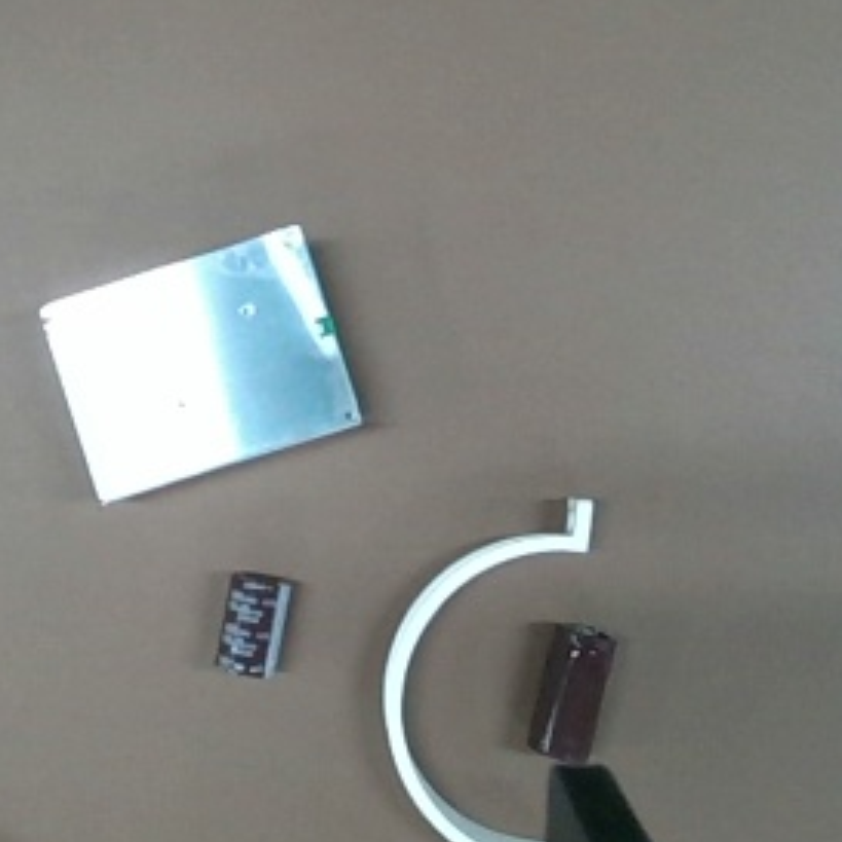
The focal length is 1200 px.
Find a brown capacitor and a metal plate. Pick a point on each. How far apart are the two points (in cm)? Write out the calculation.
Brown capacitor: at (578, 655), depth: about 56.8 cm
Metal plate: at (202, 365), depth: about 56.6 cm
Difference in the image plane: about 22.6 cm
Depth difference = 56.8 - 56.6 = 0.2 cm
Straight-line distance = sqrt(difference in the image plane^2 + depth difference^2) = sqrt(22.6^2 + 0.2^2) = 22.6 cm
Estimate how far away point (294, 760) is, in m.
0.600
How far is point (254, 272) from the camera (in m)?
0.565
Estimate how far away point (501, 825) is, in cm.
59.5
